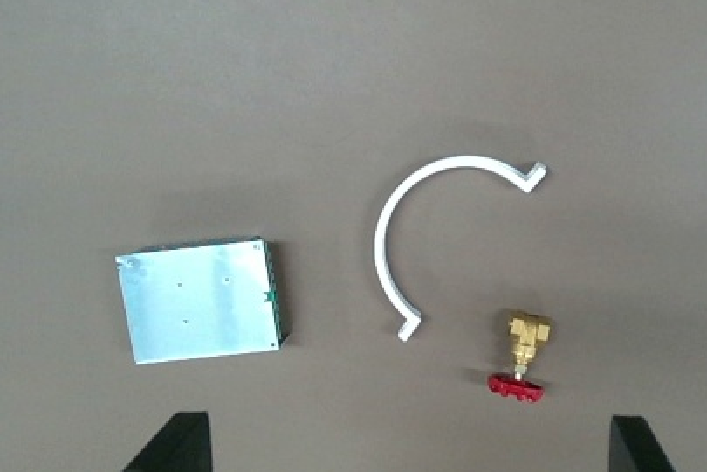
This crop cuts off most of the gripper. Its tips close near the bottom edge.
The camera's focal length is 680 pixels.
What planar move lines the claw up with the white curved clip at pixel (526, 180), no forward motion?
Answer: 7.4 cm to the right, then 3.8 cm up
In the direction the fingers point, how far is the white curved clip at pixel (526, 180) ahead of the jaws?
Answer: 42.9 cm
